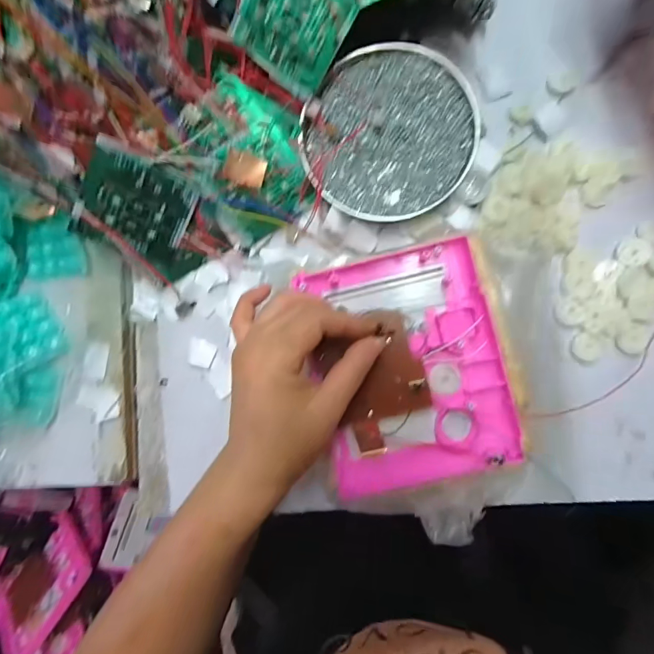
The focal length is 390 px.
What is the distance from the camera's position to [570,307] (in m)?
0.294

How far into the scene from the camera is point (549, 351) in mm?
301

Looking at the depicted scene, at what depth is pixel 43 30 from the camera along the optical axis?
24.7 centimetres

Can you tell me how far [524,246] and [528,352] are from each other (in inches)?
3.30

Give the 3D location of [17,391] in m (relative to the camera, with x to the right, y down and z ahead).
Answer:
(-0.238, 0.049, 0.322)

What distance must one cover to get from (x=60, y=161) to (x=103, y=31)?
89 millimetres

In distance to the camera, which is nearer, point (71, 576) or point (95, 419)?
point (95, 419)

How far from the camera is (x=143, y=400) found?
0.350 m

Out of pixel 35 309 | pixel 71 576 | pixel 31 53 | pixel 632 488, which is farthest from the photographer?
pixel 71 576

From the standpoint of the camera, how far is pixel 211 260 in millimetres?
335

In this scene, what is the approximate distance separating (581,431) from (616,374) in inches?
2.05

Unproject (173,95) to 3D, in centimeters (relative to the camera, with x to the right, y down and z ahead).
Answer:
(-11.0, -16.7, 28.2)

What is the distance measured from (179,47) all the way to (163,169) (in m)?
0.083

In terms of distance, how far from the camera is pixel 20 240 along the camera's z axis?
0.342m

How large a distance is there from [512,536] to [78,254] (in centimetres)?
42.5

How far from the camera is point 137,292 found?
34.3cm

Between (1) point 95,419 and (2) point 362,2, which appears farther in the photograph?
(1) point 95,419

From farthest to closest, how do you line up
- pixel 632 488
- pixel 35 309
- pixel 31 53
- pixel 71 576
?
1. pixel 71 576
2. pixel 35 309
3. pixel 632 488
4. pixel 31 53

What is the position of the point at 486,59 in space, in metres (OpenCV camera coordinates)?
(0.133, -0.223, 0.307)

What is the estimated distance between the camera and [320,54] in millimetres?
284

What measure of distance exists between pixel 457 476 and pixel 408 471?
1.37 inches

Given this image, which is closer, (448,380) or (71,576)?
(448,380)

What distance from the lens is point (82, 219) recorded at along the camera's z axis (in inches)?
11.58
